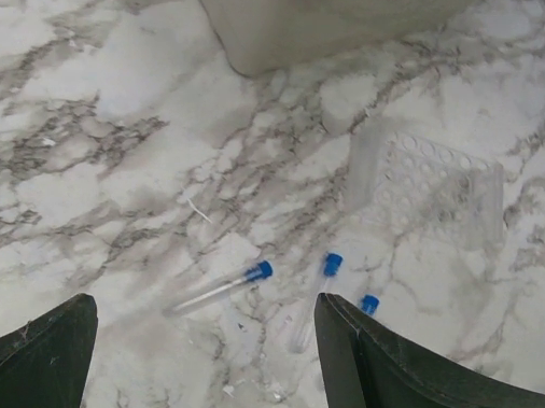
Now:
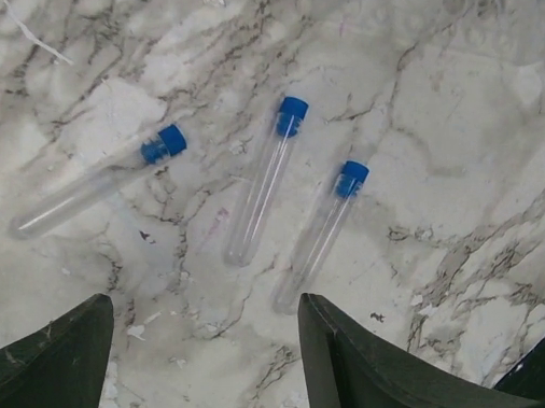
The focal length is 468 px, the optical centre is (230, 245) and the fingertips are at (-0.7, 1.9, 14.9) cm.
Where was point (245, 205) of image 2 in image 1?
[303, 315]
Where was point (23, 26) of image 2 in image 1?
[189, 201]
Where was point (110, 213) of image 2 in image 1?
[222, 309]
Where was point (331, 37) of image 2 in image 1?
[355, 224]
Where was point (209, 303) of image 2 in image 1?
[276, 377]
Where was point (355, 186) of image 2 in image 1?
[371, 310]
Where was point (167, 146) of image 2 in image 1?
[262, 272]
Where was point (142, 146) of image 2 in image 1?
[246, 271]
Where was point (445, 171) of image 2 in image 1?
[428, 311]
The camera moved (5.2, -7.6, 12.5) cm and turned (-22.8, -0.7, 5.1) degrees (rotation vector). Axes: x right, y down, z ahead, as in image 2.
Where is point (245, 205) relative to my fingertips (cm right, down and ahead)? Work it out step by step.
Same point in image 1: (303, 315)
Lens distortion: small
Corrected for the turn = (303, 315) rotated by (22.8, 0.7, -5.1) degrees = (308, 119)
Disparity in y = 119 - 205 = -86 px
Pixels from centre = 119 - 245 = -126 px
Depth = (focal length * move down - pixels from centre * move ahead) / disparity = (468 * (-7.6) - (-126) * 12.5) / (-86) = (-3556.8 - (-1575)) / (-86) = -1981.8 / (-86) = 23.0 cm
Right of the camera = (x - centre x) * depth / focal length = (245 - 230) * 23.0 / 468 = 0.7 cm
Down from the camera = (y - centre y) * depth / focal length = (205 - 245) * 23.0 / 468 = -2.0 cm
From the fingertips = (right, down, depth) - fingertips = (0.7, -2.0, 23.0) - (-0.7, 1.9, 14.9) = (1.4, -3.9, 8.1) cm
Would closing now pinch that exact spot? no
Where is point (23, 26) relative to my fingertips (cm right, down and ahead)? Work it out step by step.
Same point in image 1: (189, 201)
Lens distortion: small
Corrected for the turn = (189, 201) rotated by (22.8, 0.7, -5.1) degrees = (177, -1)
Disparity in x = 177 - 23 = 154 px
Pixels from centre = 177 - 230 = -53 px
Depth = (focal length * move right - pixels from centre * move ahead) / disparity = (468 * 5.2 - (-53) * 12.5) / 154 = (2433.6 - (-662.5)) / 154 = 3096.1 / 154 = 20.1 cm
Right of the camera = (x - centre x) * depth / focal length = (23 - 230) * 20.1 / 468 = -8.9 cm
Down from the camera = (y - centre y) * depth / focal length = (26 - 245) * 20.1 / 468 = -9.4 cm
From the fingertips = (right, down, depth) - fingertips = (-8.9, -9.4, 20.1) - (-0.7, 1.9, 14.9) = (-8.2, -11.3, 5.2) cm
Would closing now pinch that exact spot? no
